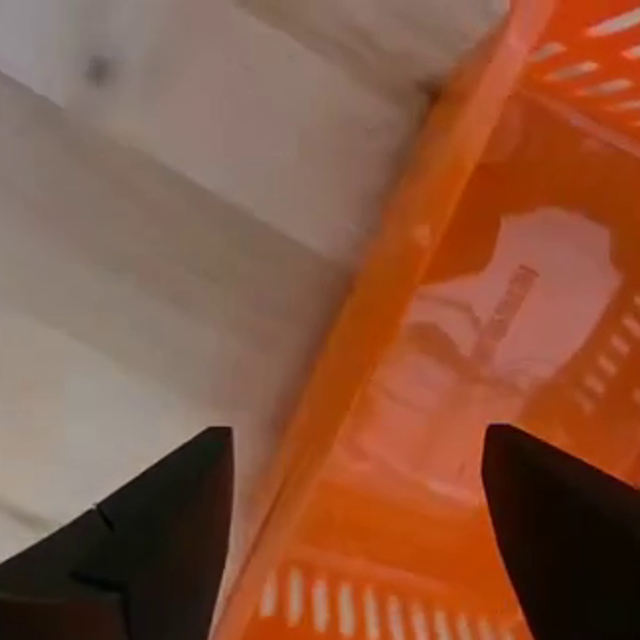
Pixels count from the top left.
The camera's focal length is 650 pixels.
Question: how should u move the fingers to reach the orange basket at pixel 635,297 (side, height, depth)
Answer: The hand-frame displacement from the fingertips to the orange basket at pixel 635,297 is 0.080 m right, 0.007 m up and 0.080 m forward.

